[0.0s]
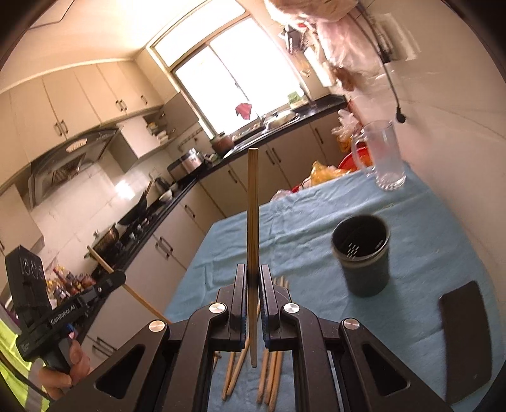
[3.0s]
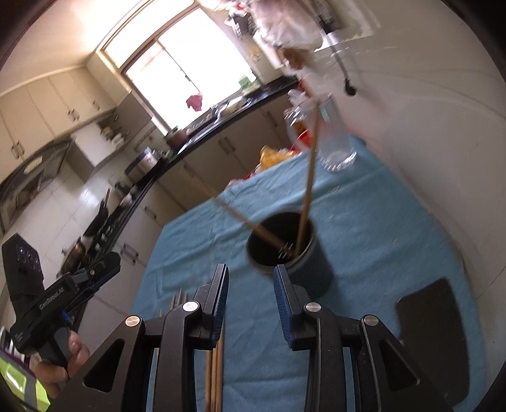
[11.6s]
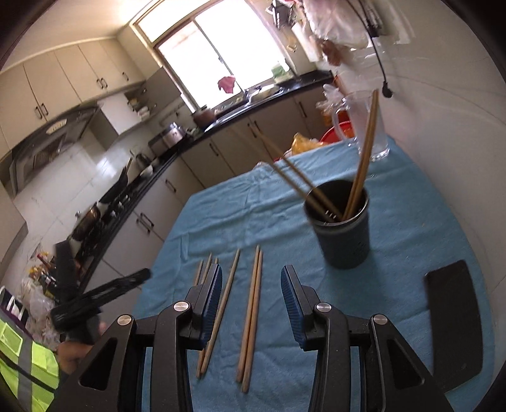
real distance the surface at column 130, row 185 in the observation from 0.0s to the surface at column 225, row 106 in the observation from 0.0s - 1.3 m
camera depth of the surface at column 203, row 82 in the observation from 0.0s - 1.7 m
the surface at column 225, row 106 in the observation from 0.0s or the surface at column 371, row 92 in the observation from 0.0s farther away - the surface at column 225, row 106 in the observation from 0.0s
